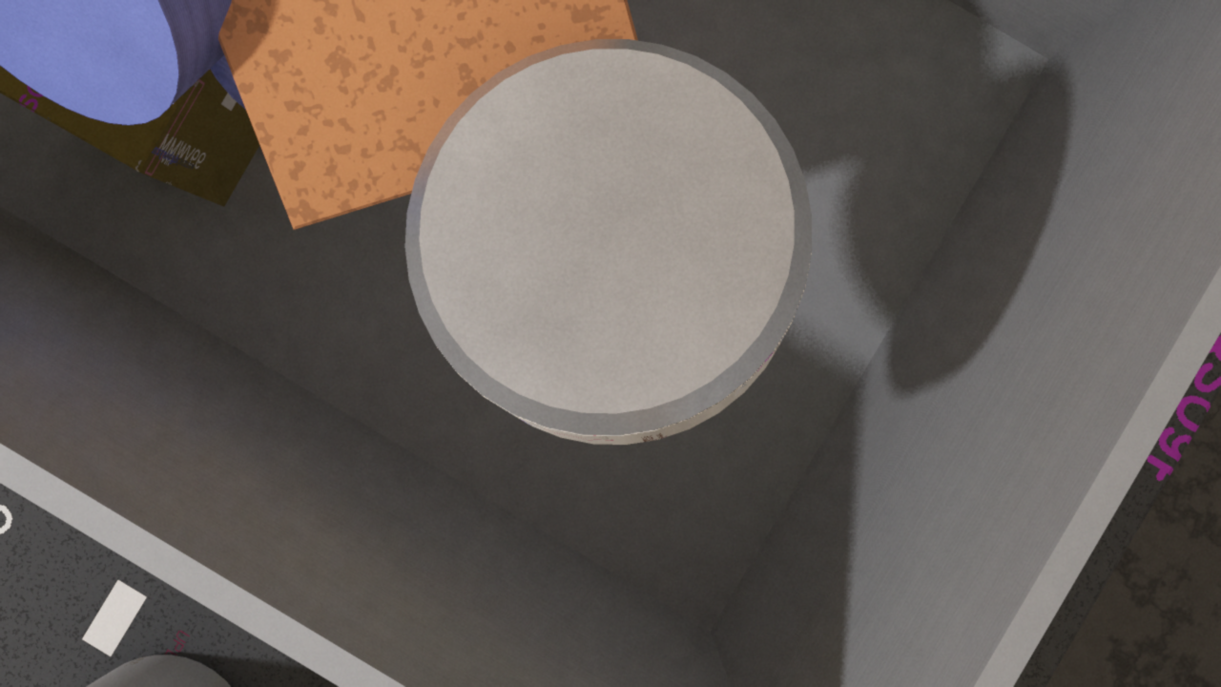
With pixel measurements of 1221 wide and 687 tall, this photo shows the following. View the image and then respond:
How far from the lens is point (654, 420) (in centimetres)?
21.8

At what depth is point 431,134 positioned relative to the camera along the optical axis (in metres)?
0.26

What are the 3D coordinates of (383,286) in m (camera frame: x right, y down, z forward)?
(-0.085, -0.021, 0.407)

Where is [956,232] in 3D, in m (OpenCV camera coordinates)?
(0.124, -0.040, 0.393)

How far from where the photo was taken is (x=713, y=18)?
40.9cm

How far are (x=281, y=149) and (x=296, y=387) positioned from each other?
15.5 cm

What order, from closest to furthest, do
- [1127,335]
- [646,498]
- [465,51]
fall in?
[1127,335] → [465,51] → [646,498]

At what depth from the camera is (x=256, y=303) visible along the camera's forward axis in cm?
40.7

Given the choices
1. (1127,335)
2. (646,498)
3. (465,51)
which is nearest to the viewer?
(1127,335)

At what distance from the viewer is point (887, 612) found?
0.25m

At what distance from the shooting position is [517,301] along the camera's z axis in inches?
8.73

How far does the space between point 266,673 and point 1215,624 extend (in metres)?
1.06

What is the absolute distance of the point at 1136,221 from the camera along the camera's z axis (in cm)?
23.8

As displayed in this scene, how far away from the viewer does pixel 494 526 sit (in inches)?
14.32

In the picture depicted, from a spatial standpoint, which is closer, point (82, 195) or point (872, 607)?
point (872, 607)

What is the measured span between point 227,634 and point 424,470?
10.3 cm

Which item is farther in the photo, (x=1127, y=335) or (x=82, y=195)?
(x=82, y=195)

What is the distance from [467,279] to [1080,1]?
0.25m

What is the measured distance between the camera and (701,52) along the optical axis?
16.11 inches

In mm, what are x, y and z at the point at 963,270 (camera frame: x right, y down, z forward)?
(114, -24, 353)

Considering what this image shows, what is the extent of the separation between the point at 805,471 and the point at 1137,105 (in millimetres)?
176

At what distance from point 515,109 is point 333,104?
0.06 metres
